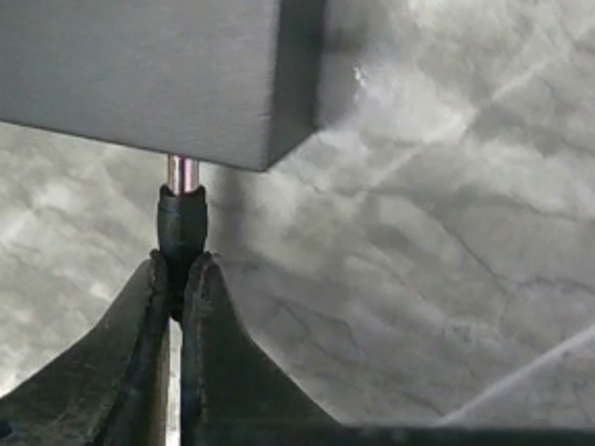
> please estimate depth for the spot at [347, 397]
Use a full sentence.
The estimated depth of the spot at [347, 397] from the camera is 15.8 centimetres.
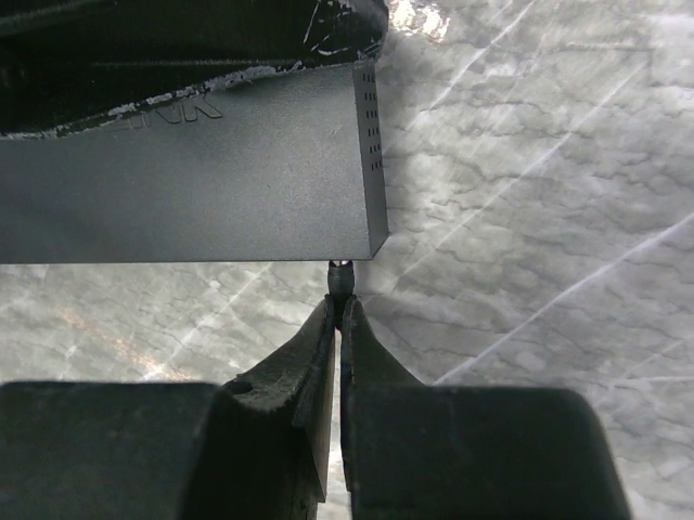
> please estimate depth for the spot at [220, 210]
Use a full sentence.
The estimated depth of the spot at [220, 210] from the camera is 13.0 centimetres.
